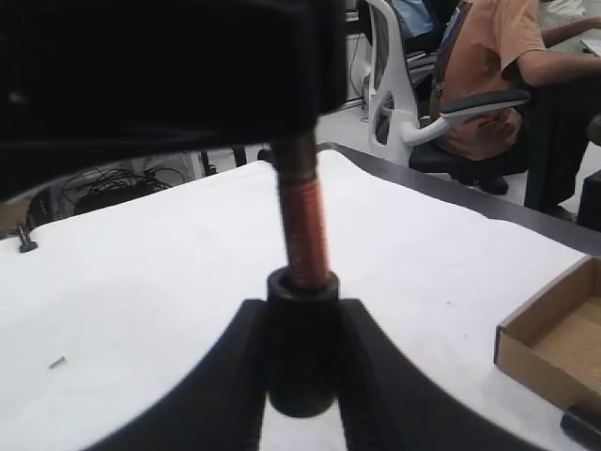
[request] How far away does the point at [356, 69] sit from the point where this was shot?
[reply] About 354.9 centimeters.
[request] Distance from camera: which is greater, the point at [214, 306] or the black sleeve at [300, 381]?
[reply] The point at [214, 306].
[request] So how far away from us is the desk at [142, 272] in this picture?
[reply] About 53.9 centimeters.
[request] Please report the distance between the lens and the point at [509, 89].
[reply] About 137.4 centimeters.
